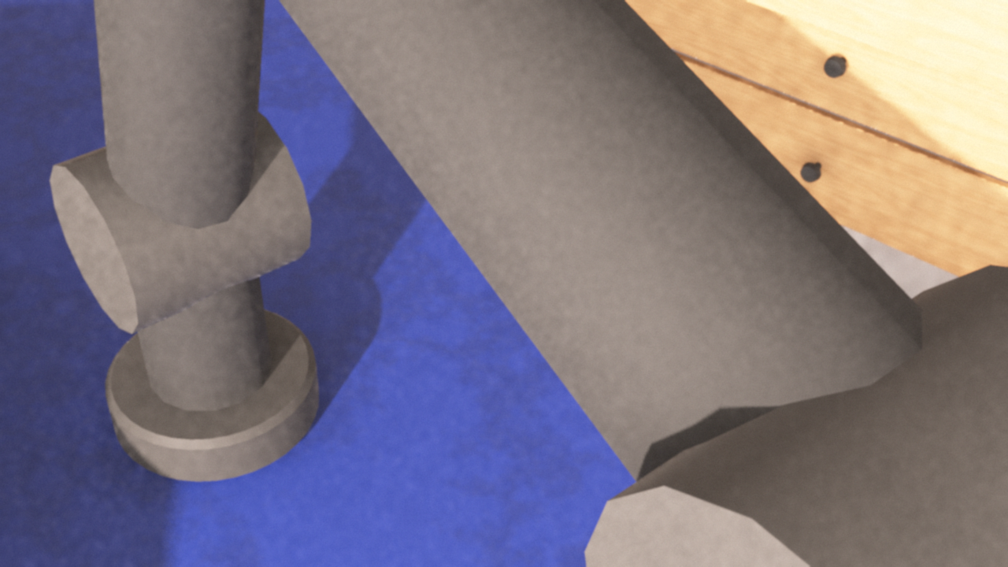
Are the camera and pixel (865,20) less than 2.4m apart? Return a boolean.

True

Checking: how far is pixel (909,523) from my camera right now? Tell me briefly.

Roughly 0.200m.

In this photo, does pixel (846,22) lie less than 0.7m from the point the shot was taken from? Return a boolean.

False

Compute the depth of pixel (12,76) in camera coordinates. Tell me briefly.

1.034m or so.

